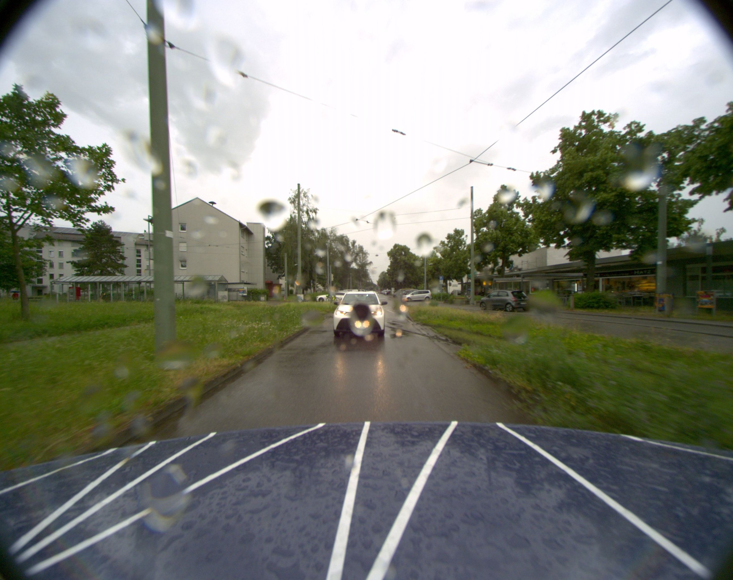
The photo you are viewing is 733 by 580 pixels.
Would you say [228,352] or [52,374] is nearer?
[52,374]

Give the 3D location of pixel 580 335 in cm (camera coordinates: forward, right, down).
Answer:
(810, 669, 134)

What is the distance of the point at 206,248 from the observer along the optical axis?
1468 inches

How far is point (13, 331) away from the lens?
354 inches

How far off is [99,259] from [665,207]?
82.2 meters

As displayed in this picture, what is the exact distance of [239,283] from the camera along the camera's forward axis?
32.2 meters

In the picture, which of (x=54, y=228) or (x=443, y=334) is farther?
(x=54, y=228)

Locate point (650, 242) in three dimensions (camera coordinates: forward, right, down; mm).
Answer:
(14448, 15880, -2830)

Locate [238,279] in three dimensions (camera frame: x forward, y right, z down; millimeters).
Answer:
(38058, -19087, -2016)

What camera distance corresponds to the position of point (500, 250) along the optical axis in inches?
1059

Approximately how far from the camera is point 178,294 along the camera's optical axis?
1244 inches

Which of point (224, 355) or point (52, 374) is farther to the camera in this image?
point (224, 355)

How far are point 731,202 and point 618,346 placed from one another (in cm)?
890

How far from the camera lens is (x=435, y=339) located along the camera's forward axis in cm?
845

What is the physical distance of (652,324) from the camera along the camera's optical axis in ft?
36.6

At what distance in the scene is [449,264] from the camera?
39.9 m

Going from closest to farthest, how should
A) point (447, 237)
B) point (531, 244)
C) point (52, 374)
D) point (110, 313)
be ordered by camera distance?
point (52, 374), point (110, 313), point (531, 244), point (447, 237)

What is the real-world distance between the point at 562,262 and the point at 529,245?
20.9 ft

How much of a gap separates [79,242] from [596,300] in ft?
315

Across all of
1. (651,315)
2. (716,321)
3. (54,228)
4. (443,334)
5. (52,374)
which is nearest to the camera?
(52,374)

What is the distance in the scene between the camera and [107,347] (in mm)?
5416

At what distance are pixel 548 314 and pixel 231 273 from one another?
38.4m

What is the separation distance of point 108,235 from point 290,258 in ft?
160
